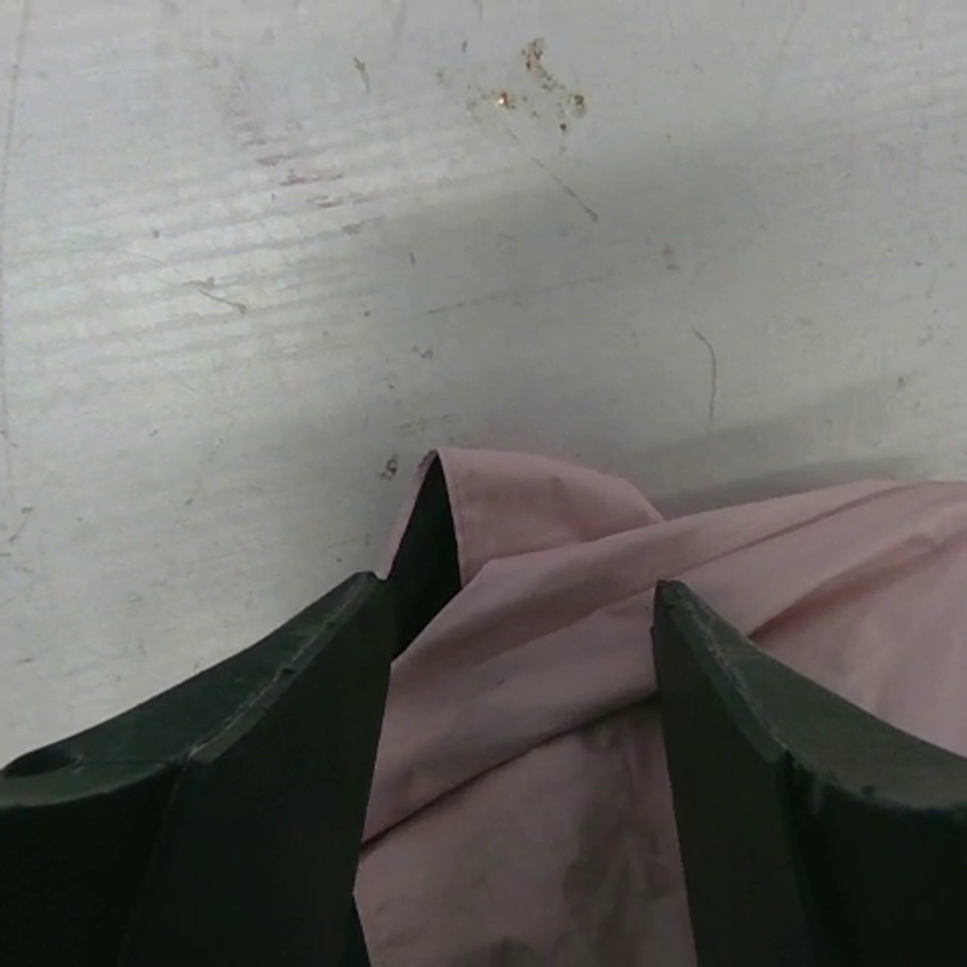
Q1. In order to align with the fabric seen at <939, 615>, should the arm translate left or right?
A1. Right.

